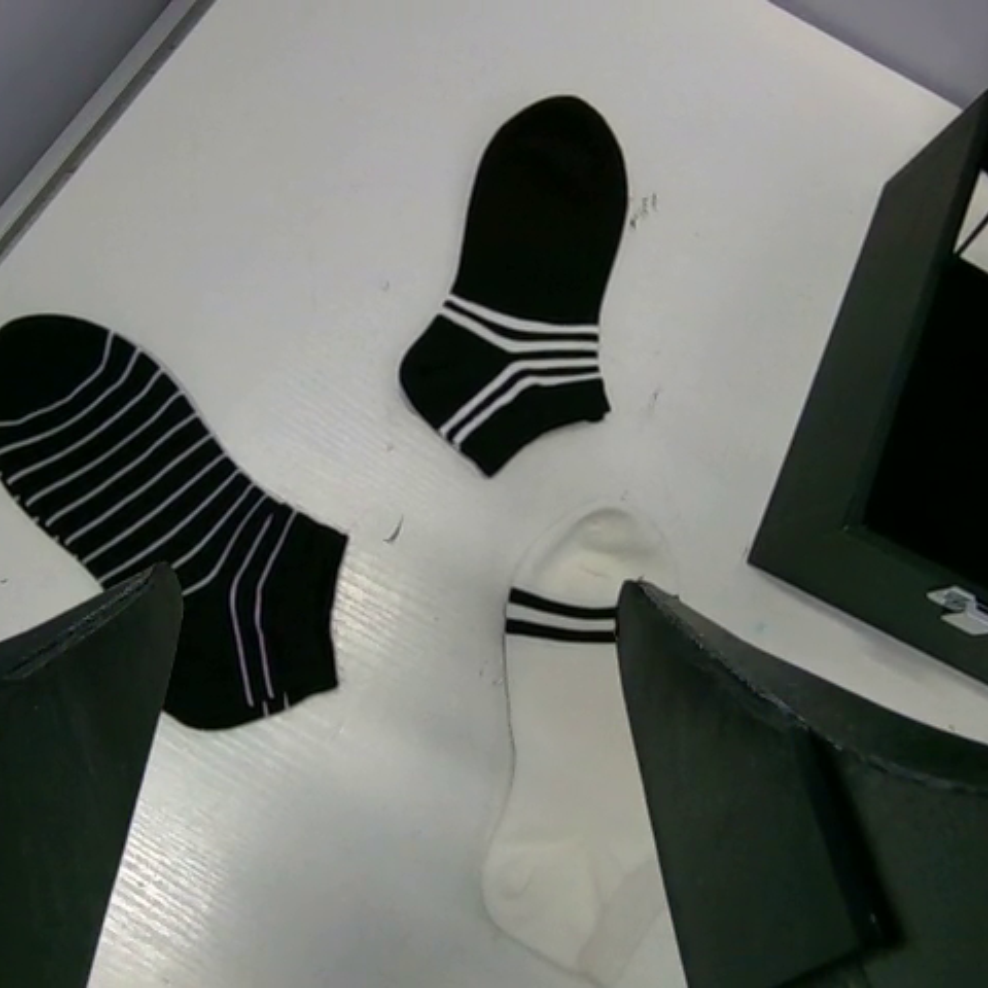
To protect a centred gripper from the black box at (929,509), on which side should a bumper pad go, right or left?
Right

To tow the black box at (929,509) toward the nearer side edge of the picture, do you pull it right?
Yes

